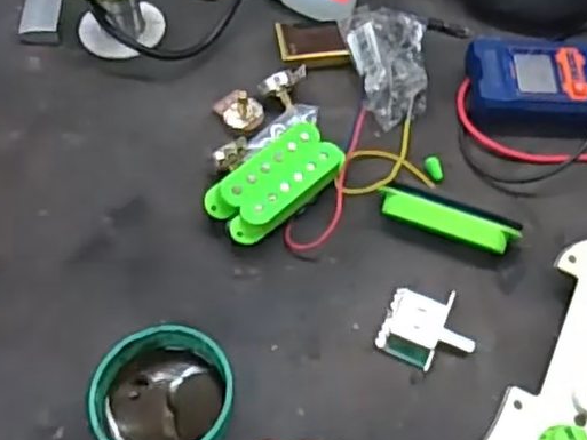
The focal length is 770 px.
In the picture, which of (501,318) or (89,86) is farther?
(89,86)

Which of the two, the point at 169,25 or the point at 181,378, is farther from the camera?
the point at 169,25

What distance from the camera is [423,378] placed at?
389 mm

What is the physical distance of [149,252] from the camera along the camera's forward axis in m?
0.425

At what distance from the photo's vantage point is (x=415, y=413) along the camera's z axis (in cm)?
38.2

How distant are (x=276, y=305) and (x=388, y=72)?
0.156 m

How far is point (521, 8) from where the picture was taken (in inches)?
19.82

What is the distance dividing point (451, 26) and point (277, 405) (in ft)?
0.917

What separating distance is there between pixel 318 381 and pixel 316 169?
11.3cm

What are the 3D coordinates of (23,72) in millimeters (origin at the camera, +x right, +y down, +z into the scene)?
(-169, -93, 489)

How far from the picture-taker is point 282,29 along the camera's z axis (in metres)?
0.498

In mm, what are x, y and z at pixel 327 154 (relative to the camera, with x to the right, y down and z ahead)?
(19, -37, 432)

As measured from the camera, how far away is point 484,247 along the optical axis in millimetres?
420

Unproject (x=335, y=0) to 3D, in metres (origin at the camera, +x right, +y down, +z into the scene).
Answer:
(0.028, -0.148, 0.506)

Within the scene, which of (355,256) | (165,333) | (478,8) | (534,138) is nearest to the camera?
(165,333)

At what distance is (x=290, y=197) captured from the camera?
0.417 metres

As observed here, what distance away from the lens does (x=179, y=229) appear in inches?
16.98

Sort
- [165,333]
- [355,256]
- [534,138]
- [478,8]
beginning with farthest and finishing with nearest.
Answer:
[478,8] → [534,138] → [355,256] → [165,333]

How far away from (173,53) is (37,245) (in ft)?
0.498

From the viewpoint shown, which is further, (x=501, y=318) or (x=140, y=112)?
(x=140, y=112)

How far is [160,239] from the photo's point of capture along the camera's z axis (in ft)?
1.406

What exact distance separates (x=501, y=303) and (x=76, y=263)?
0.739ft

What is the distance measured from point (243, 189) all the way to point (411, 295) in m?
0.105
